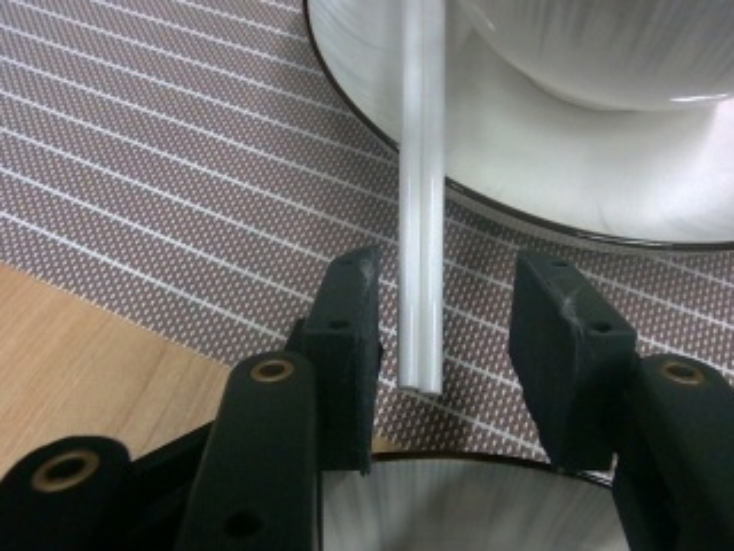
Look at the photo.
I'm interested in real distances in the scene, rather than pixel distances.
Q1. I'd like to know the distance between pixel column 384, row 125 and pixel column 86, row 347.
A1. approximately 98 mm

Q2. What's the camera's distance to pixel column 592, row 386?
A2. approximately 70 mm

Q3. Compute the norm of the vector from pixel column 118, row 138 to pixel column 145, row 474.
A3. approximately 137 mm

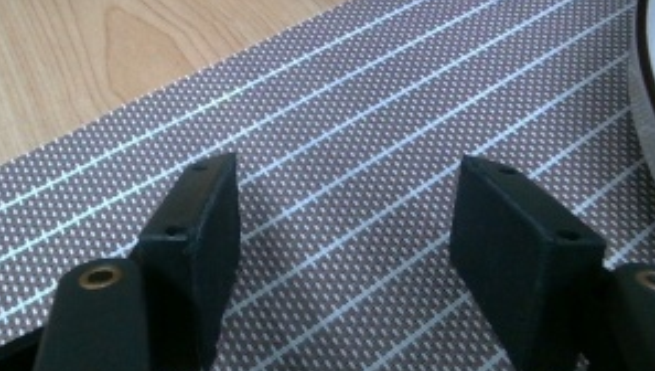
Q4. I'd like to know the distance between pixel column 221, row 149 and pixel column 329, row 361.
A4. approximately 57 mm

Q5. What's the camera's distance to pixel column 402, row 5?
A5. approximately 150 mm

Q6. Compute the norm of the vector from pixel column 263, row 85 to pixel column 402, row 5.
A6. approximately 54 mm

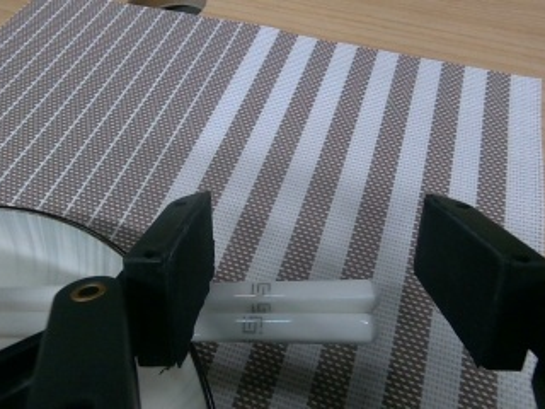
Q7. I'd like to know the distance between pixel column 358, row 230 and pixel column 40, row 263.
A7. approximately 114 mm

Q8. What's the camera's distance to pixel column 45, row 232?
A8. approximately 121 mm

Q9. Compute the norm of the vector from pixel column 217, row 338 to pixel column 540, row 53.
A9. approximately 215 mm

